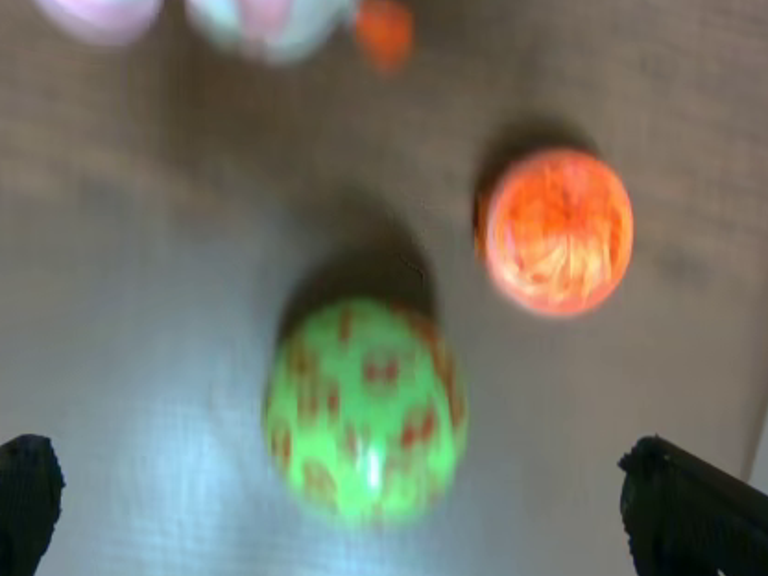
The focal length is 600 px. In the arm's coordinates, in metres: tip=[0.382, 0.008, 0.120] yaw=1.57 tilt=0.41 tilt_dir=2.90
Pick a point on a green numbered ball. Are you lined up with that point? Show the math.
Green numbered ball: pixel (366, 401)
Where the gripper would land: (299, 358)
Offset right in the picture: about 0.018 m
Offset up in the picture: about -0.009 m
Picture right, in the arm's axes = (cos(yaw), sin(yaw)) = (cos(1.57), sin(1.57)) = (0.001, 1.000)
Picture up, in the arm's axes = (-sin(yaw), cos(yaw)) = (-1.000, 0.001)
Move = offset right * picture right + offset up * picture up = 0.018 * (0.001, 1.000) + (-0.009) * (-1.000, 0.001) = (0.009, 0.018) m
Target = tip + move = (0.382, 0.008) + (0.009, 0.018) = (0.391, 0.026) m
Length of the move = sqrt(0.009^2 + 0.018^2) = 0.02012 m
Lined up (within 0.02 m)? 0.02012 >= 0.02, so no
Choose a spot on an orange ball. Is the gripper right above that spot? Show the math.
Orange ball: pixel (554, 213)
Where the gripper would land: (299, 358)
Offset right in the picture: about 0.087 m
Offset up in the picture: about 0.043 m
Picture right, in the arm's axes = (cos(yaw), sin(yaw)) = (cos(1.57), sin(1.57)) = (0.001, 1.000)
Picture up, in the arm's axes = (-sin(yaw), cos(yaw)) = (-1.000, 0.001)
Move = offset right * picture right + offset up * picture up = 0.087 * (0.001, 1.000) + 0.043 * (-1.000, 0.001) = (-0.043, 0.087) m
Target = tip + move = (0.382, 0.008) + (-0.043, 0.087) = (0.339, 0.095) m
Length of the move = sqrt((-0.043)^2 + 0.087^2) = 0.097 m
Lined up (within 0.02 m)? 0.097 >= 0.02, so no
